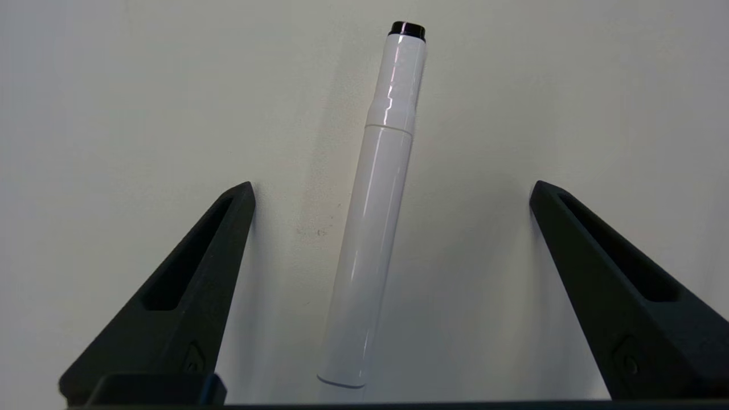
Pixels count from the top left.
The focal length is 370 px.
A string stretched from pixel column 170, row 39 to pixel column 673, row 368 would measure 176 mm.
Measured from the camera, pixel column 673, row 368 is 64 mm away.
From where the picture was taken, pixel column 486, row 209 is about 131 mm away.
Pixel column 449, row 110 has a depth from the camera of 134 mm.
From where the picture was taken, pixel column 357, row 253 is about 126 mm away.
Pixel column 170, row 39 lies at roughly 139 mm from the camera.
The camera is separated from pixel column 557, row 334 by 129 mm.
